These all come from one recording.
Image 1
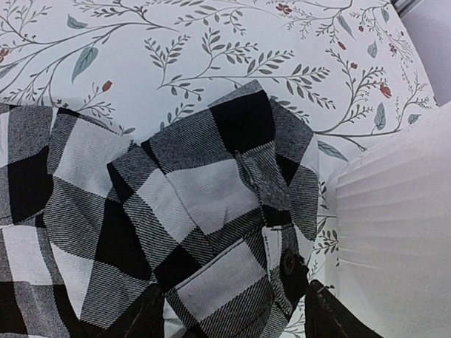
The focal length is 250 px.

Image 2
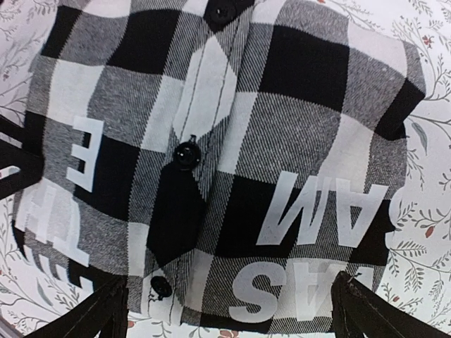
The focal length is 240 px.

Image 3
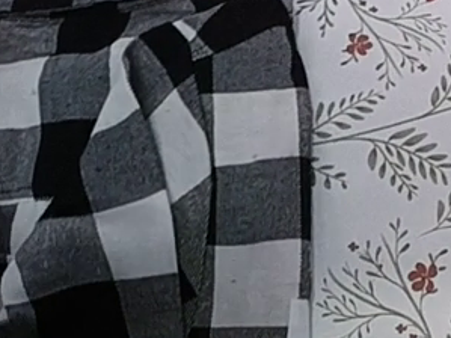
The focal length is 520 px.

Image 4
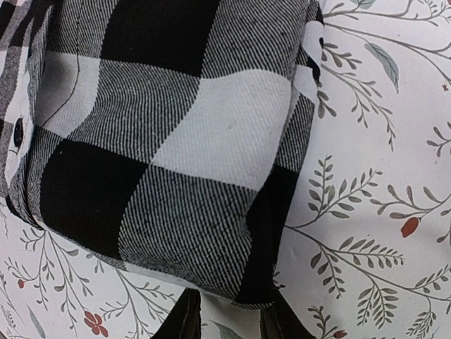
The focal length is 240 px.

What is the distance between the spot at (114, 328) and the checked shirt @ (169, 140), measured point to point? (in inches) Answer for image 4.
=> 4.5
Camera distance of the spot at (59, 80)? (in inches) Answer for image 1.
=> 5.9
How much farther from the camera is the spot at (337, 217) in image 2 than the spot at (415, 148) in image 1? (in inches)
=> 1.3
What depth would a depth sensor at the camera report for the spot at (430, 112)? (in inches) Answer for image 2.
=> 5.7
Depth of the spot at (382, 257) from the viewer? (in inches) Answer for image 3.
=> 8.1
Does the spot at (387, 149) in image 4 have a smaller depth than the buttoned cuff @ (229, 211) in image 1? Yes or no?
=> Yes.
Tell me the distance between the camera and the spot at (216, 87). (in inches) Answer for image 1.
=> 6.7
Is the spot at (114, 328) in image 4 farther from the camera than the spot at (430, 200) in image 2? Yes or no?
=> No.
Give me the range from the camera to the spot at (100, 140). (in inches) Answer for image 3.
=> 9.1
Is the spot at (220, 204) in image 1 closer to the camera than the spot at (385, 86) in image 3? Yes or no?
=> Yes.
